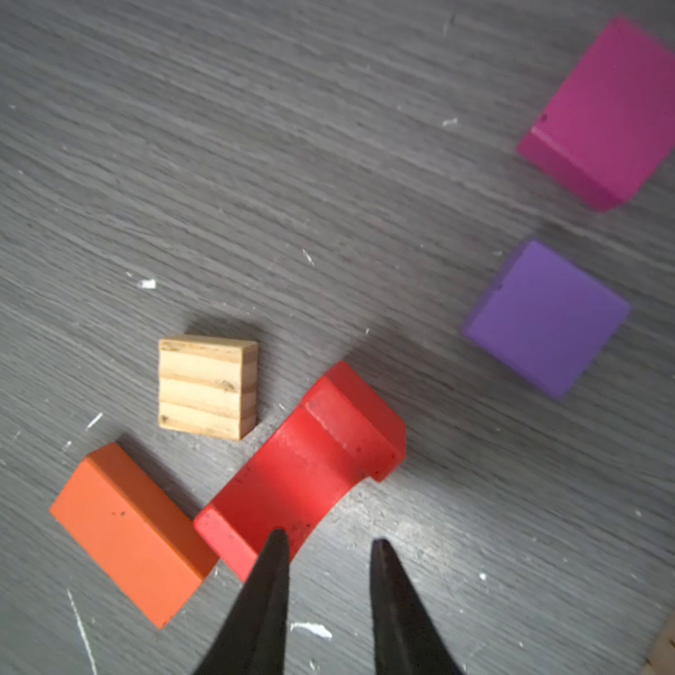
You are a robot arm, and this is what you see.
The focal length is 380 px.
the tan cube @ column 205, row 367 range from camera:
12.3 centimetres
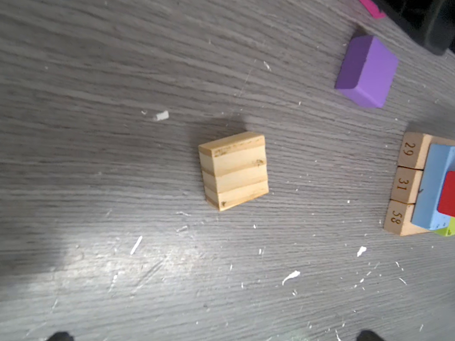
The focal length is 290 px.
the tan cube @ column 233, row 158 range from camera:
13.5 centimetres
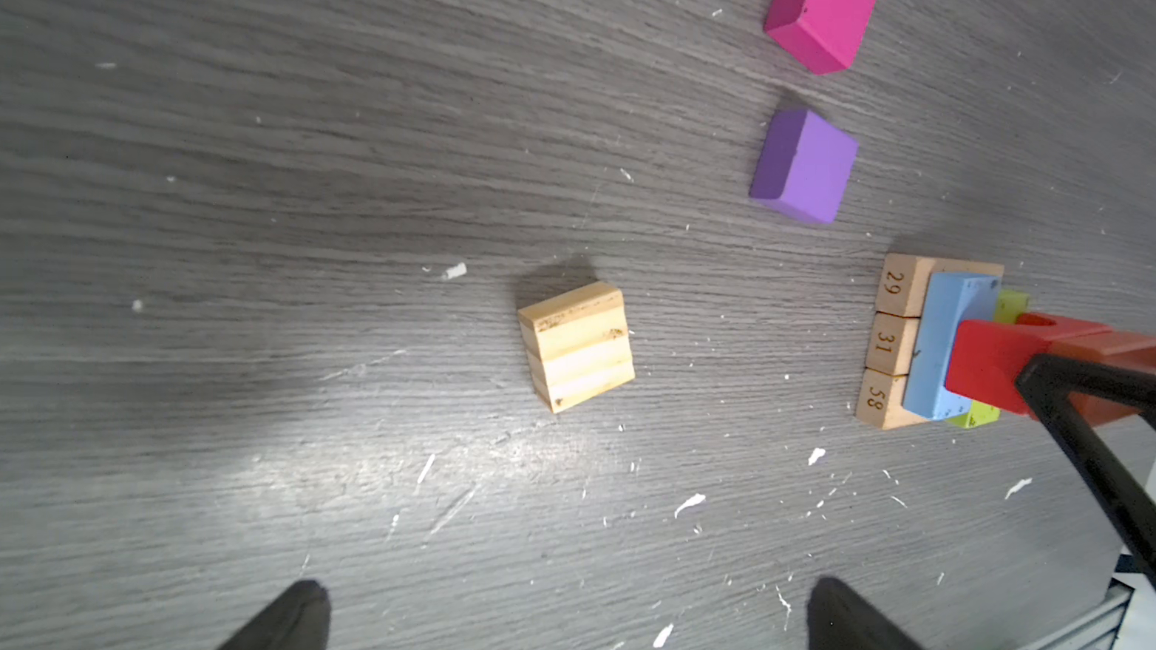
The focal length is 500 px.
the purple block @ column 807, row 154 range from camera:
17.0 centimetres
